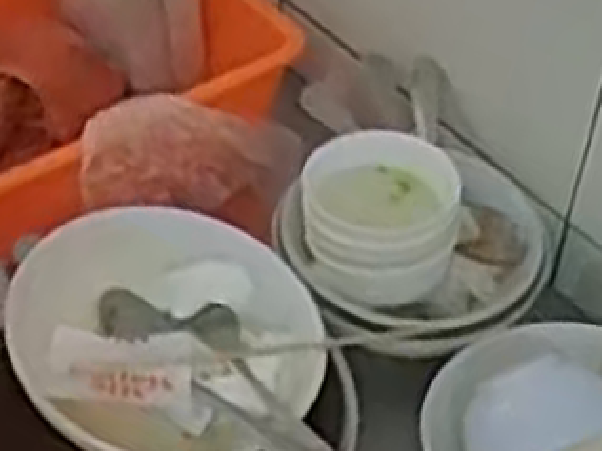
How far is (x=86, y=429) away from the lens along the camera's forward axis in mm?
719

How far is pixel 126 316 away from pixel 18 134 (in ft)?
0.647

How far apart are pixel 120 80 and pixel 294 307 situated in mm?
235

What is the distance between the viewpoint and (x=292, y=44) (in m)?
0.896

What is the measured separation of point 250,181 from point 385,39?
17.6 centimetres

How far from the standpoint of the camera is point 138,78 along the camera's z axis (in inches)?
36.66

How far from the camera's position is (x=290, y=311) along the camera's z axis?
0.788 metres

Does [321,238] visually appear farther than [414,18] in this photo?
No

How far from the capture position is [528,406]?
72.4 centimetres

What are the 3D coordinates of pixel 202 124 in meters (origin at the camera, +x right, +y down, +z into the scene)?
(-0.060, -0.062, 0.834)

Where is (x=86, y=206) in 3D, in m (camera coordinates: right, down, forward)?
(-0.128, -0.011, 0.817)

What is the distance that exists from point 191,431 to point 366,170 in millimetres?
199

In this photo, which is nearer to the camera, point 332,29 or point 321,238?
point 321,238

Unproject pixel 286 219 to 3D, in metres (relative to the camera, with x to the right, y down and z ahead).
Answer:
(-0.008, -0.003, 0.810)

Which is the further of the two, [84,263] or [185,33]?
[185,33]

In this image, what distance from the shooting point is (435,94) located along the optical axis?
2.901 ft

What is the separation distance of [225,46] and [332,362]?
0.285m

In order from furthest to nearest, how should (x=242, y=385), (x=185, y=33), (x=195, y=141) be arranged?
(x=185, y=33) > (x=195, y=141) > (x=242, y=385)

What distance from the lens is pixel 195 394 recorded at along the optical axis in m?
0.735

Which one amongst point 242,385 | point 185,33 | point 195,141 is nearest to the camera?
point 242,385

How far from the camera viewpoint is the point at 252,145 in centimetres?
84.9

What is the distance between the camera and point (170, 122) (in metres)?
0.827

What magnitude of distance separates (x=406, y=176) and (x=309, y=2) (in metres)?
0.229
